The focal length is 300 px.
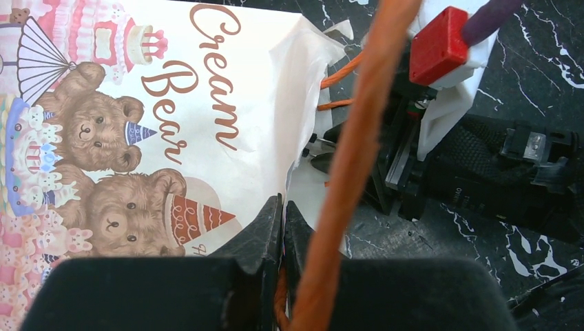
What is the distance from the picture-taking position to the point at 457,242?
0.871ft

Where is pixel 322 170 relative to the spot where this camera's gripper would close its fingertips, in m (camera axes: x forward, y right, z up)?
(0.117, 0.034, 0.017)

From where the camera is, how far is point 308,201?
0.275 metres

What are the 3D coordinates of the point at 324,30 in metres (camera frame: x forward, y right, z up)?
(0.298, 0.038, 0.139)

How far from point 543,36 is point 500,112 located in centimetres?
8.9

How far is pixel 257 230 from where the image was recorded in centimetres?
10.0

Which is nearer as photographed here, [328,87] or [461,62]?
[461,62]

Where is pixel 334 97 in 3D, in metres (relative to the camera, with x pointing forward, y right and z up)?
(0.289, 0.046, 0.069)

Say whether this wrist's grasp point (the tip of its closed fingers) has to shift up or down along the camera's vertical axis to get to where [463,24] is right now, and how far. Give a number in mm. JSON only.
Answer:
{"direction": "up", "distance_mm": 69}

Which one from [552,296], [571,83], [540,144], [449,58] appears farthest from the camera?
[571,83]

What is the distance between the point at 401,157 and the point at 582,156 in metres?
0.082

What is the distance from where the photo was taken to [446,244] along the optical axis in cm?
26.6

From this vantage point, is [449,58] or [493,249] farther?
[493,249]

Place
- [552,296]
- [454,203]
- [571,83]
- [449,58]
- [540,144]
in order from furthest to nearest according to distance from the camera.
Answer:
[571,83]
[552,296]
[454,203]
[540,144]
[449,58]

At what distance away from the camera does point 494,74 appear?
284mm

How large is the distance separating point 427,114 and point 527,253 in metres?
0.210

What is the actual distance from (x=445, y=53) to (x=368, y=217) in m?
0.191

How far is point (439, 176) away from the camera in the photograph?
17.0 centimetres

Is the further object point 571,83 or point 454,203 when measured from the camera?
point 571,83

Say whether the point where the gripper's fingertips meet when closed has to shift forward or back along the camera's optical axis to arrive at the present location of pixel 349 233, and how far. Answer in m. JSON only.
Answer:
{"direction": "forward", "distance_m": 0.122}

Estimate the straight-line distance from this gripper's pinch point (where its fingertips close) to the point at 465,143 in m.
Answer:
0.106

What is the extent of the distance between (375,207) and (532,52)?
0.222 metres

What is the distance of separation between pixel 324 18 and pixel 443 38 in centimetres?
22.5

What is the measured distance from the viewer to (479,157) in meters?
0.159

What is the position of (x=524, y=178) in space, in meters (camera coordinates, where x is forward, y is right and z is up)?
(0.150, 0.122, -0.005)

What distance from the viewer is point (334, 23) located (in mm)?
299

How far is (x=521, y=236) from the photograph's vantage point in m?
0.263
